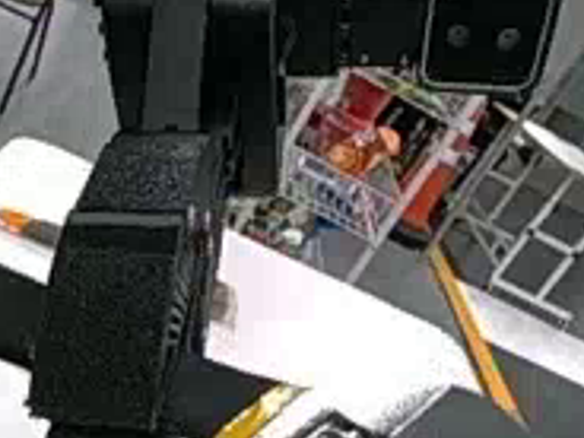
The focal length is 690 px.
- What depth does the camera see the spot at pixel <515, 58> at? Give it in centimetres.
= 28
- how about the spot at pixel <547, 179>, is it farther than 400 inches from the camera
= No
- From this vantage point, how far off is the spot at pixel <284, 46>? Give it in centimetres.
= 27
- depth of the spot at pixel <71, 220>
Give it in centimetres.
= 15
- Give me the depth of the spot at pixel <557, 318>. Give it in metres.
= 3.71
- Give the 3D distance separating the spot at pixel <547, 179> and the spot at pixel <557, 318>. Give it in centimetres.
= 155
